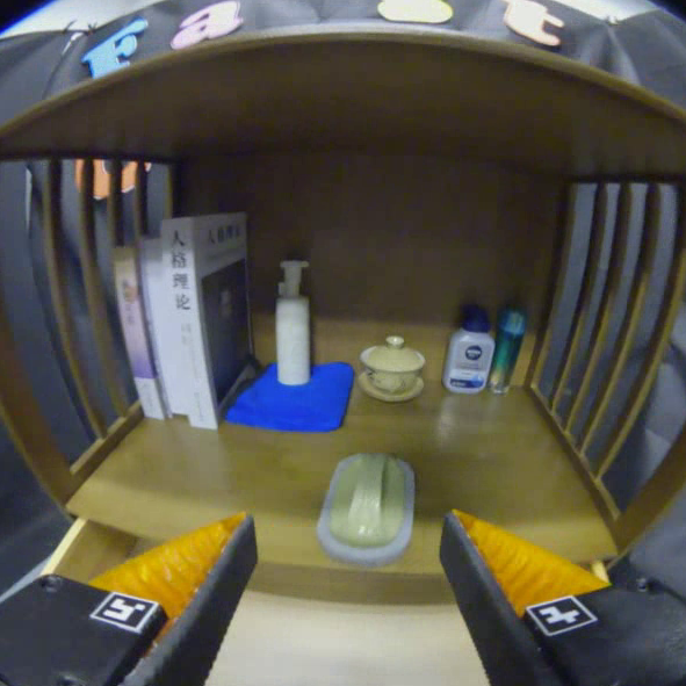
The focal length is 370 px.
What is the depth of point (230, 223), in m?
0.394
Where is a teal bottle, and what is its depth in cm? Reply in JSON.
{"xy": [508, 345], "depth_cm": 49.6}
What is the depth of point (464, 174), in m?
0.405
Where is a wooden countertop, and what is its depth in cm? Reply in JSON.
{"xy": [486, 461], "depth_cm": 38.4}
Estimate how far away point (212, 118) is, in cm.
21.8
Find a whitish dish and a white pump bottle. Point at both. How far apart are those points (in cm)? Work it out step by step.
Whitish dish: pixel (392, 373), depth: about 46.5 cm
White pump bottle: pixel (291, 329), depth: about 48.0 cm
Difference across the image: about 14.6 cm
Depth difference = 48.0 - 46.5 = 1.5 cm
Total distance = sqrt(difference across the image^2 + depth difference^2) = sqrt(14.6^2 + 1.5^2) = 14.7 cm
